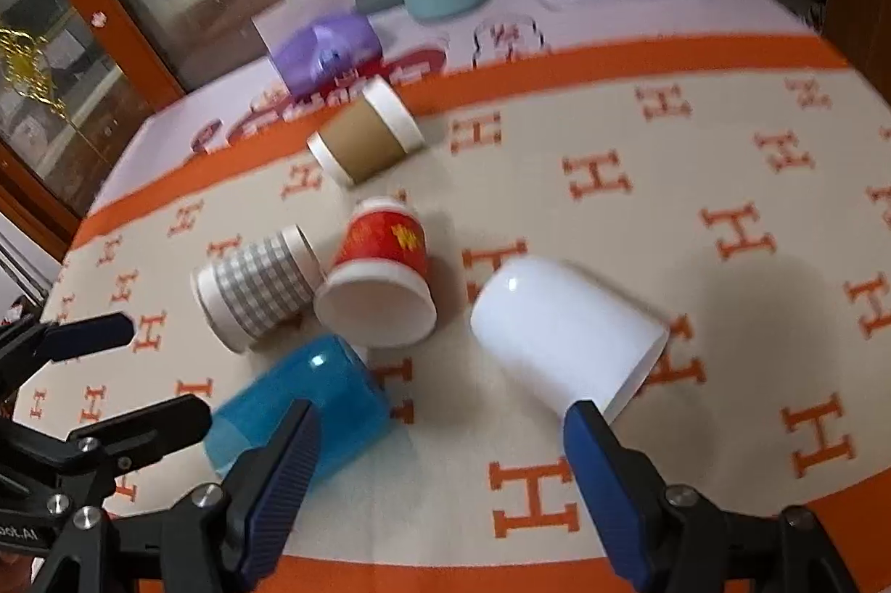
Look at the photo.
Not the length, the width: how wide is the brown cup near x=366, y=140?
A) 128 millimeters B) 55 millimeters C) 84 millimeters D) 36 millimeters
C

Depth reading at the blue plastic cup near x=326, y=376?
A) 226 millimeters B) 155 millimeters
A

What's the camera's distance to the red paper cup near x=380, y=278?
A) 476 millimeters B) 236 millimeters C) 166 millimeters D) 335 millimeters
B

